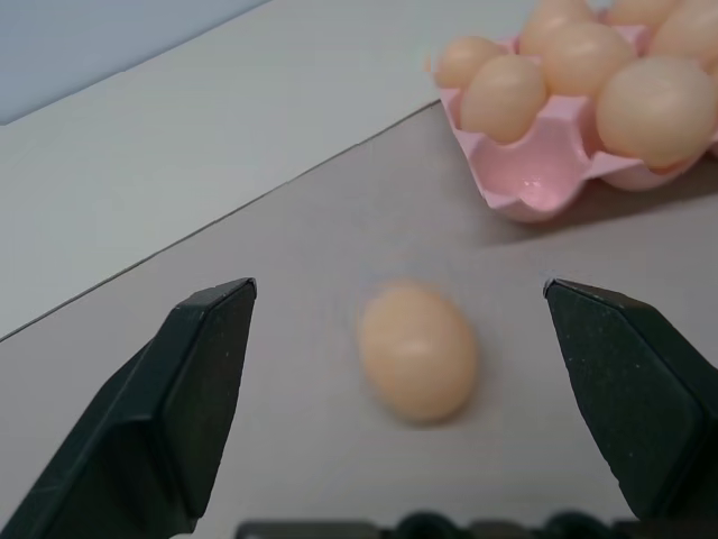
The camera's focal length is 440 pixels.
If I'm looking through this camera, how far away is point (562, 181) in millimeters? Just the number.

188

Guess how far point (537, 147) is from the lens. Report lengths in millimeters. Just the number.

198

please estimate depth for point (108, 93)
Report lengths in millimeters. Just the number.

481

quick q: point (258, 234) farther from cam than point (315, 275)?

Yes.

